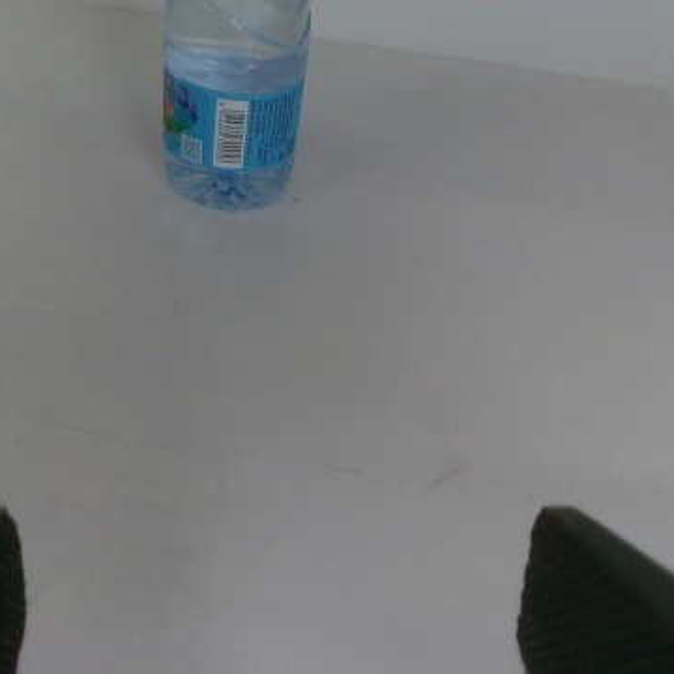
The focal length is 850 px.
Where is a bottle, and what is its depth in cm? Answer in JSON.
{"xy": [236, 40], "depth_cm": 36.0}
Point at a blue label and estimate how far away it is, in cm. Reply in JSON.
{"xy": [227, 130], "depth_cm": 37.1}
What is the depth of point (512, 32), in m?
0.553
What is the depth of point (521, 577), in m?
0.264
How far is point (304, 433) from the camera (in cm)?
30.1
